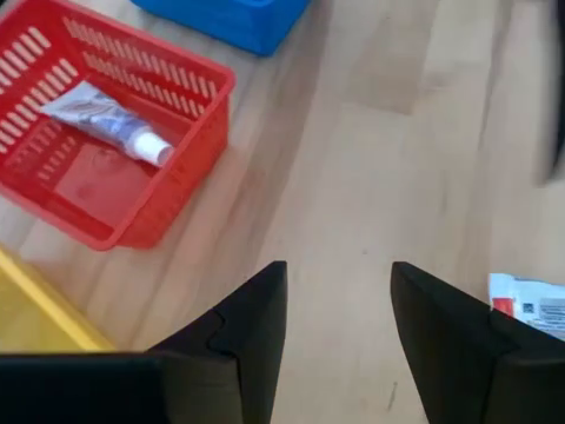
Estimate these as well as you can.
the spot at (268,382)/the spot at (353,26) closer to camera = the spot at (268,382)
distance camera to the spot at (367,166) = 239 millimetres
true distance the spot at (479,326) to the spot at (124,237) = 161 millimetres
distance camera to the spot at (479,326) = 64 millimetres
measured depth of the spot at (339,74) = 269 millimetres
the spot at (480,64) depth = 261 millimetres
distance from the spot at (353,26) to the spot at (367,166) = 120 millimetres
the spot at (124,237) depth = 183 millimetres
